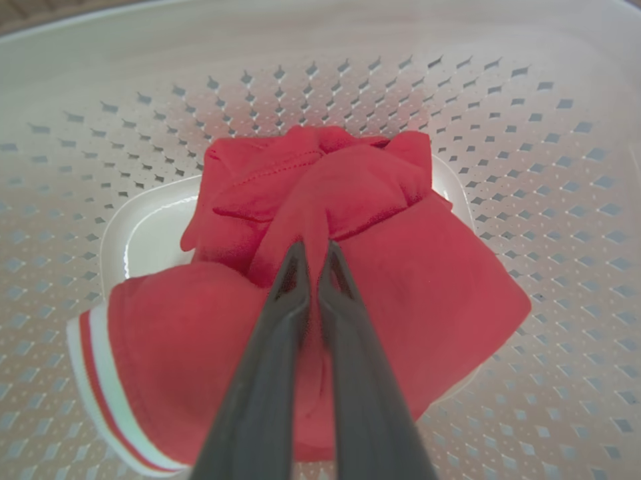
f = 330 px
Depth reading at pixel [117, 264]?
8.1 inches.
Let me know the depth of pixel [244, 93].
6.0 inches.
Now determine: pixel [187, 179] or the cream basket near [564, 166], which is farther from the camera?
Pixel [187, 179].
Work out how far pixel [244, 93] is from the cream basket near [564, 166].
6.8 inches.
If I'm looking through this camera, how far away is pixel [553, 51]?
5.4 inches.
